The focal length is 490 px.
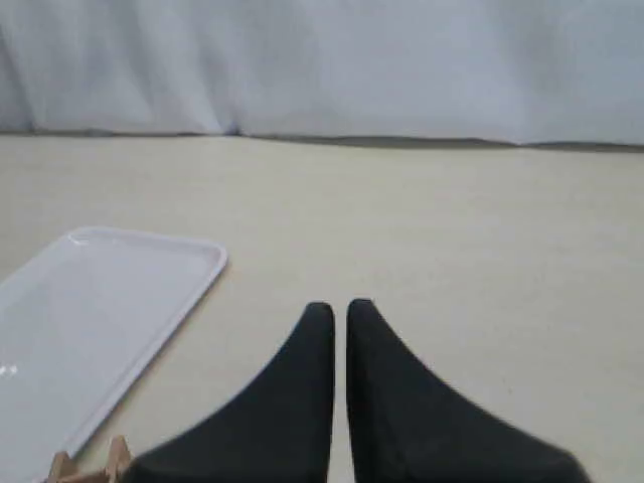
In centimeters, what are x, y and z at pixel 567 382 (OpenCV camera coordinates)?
(16.8, 11.0, 34.1)

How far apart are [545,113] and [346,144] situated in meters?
0.26

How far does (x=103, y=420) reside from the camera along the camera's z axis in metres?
0.34

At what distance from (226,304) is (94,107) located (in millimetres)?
496

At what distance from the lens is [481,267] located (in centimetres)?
45.2

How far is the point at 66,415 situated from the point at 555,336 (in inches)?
14.06

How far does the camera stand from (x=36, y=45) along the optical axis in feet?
2.41

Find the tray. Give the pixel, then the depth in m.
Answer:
(91, 301), 0.446 m

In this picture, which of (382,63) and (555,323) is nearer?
(555,323)

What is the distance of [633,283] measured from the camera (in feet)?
1.38

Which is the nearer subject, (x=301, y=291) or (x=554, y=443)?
(x=554, y=443)

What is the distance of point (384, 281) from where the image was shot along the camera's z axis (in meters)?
0.44

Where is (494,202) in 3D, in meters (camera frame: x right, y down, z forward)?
(0.190, -0.021, 0.543)

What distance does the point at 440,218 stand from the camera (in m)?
0.52

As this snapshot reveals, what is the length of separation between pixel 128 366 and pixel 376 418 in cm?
35.7

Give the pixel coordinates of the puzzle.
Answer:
(61, 467)

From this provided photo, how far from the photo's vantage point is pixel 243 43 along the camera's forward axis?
66.4 centimetres

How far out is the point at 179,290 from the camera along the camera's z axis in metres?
0.45

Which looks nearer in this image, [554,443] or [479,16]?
[554,443]
